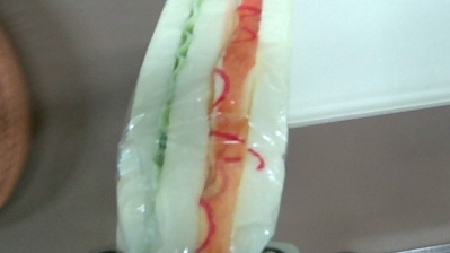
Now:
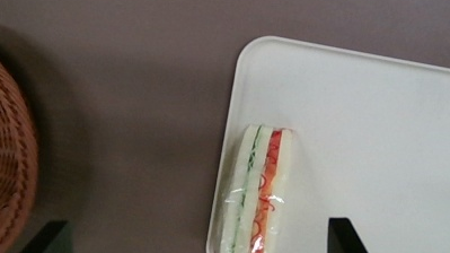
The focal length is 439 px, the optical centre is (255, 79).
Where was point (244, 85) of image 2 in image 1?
out of view
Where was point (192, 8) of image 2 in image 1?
out of view
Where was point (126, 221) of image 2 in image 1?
hidden
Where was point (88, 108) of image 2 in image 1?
out of view
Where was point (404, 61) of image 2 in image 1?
out of view
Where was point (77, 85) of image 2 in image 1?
out of view
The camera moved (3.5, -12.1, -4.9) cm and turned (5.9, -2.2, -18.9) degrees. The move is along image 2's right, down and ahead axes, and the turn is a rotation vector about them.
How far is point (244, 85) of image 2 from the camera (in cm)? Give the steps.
In image 1: out of view, so can't triangulate
Estimated depth ≈ 44.9 cm
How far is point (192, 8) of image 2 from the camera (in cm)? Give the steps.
In image 1: out of view, so can't triangulate
Estimated depth ≈ 44.5 cm
